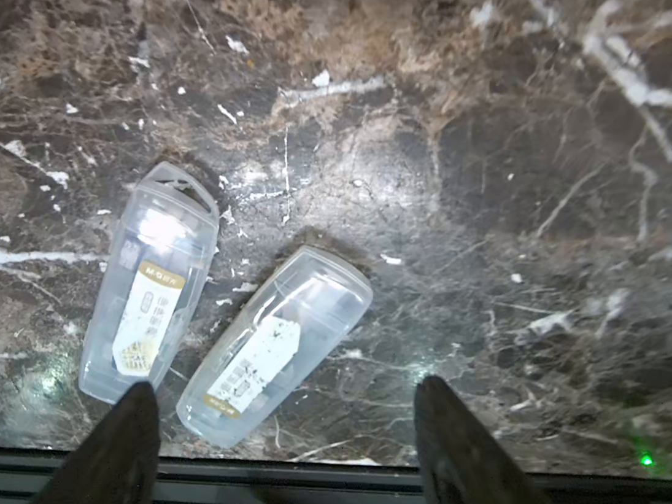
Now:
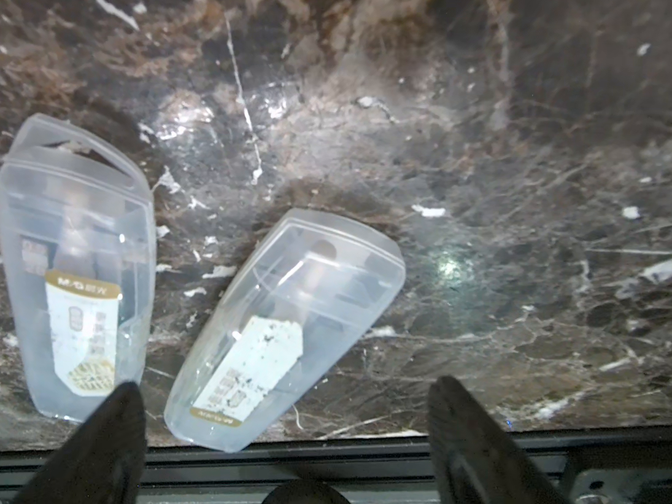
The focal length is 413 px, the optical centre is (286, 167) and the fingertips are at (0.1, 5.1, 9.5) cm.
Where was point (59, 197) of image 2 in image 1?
[164, 213]
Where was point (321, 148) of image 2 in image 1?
[328, 208]
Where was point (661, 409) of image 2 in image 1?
[561, 456]
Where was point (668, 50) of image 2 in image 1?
[523, 179]
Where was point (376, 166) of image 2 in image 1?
[360, 224]
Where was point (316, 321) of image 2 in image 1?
[310, 329]
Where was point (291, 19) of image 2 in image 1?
[321, 131]
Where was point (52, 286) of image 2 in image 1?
[140, 274]
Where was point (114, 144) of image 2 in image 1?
[204, 186]
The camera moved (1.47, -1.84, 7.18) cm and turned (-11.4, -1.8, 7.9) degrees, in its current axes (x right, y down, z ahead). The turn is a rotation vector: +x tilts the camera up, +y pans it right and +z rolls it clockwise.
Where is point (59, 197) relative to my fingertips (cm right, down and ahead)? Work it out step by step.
Same point in image 1: (164, 213)
Lens distortion: small
With the camera's turn undone = (164, 213) rotated by (11.4, 1.8, -7.9) degrees = (180, 146)
Disparity in x = 180 − 59 = 121 px
Pixels from centre = 180 − 286 = -106 px
Depth = (focal length × move right − pixels from centre × move ahead) ÷ disparity = (413 × 1.47 − (-106) × 7.18) ÷ 121 = (607.11 − (-761.08)) ÷ 121 = 1368.19 ÷ 121 = 11.3 cm
Right of the camera = (x − centre x) × depth ÷ focal length = (59 − 286) × 11.3 ÷ 413 = -6.2 cm
Down from the camera = (y − centre y) × depth ÷ focal length = (197 − 167) × 11.3 ÷ 413 = 0.8 cm
Offset = (right, down, depth) − fingertips = (-6.2, 0.8, 11.3) − (0.1, 5.1, 9.5) = (-6.3, -4.3, 1.8) cm
Between the fingers? no
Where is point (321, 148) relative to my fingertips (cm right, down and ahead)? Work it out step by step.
Same point in image 1: (328, 208)
Lens distortion: small, but non-square pixels can throw off triangulation
Depth by eye ≈ 11.5 cm
Right of the camera = (x − centre x) × depth ÷ focal length = (321 − 286) × 11.5 ÷ 413 = 1.0 cm
Down from the camera = (y − centre y) × depth ÷ focal length = (148 − 167) × 11.5 ÷ 413 = -0.5 cm
Offset = (right, down, depth) − fingertips = (1.0, -0.5, 11.5) − (0.1, 5.1, 9.5) = (0.9, -5.6, 2.0) cm
Between the fingers? no
